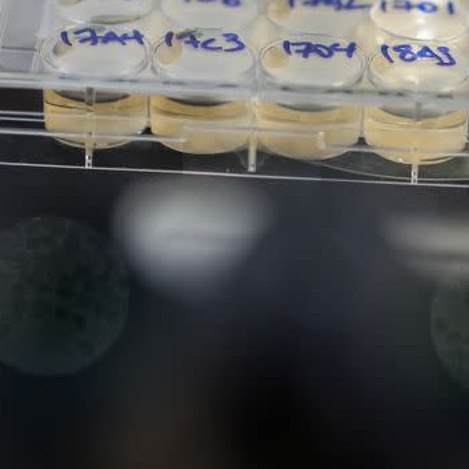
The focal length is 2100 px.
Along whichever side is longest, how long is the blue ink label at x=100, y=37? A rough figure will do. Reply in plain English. A ruler laid along the blue ink label at x=100, y=37 would read about 2 cm.
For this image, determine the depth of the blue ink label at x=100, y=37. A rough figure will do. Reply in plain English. Along the camera's viewing axis, the blue ink label at x=100, y=37 is 51 cm out.
